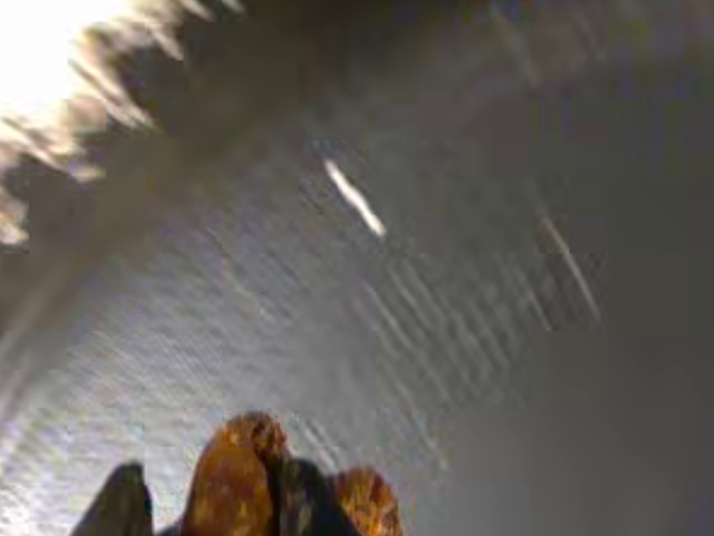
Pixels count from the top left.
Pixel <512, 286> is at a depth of 18 cm.
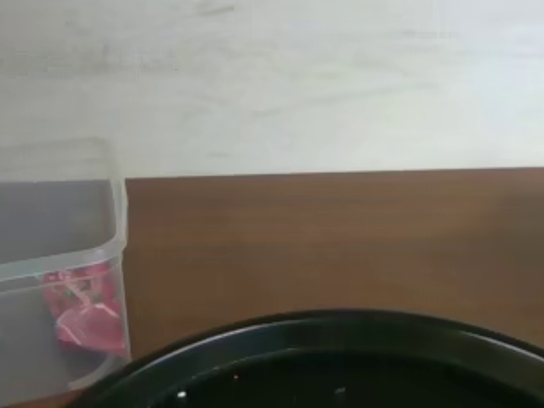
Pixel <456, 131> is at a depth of 61 cm.
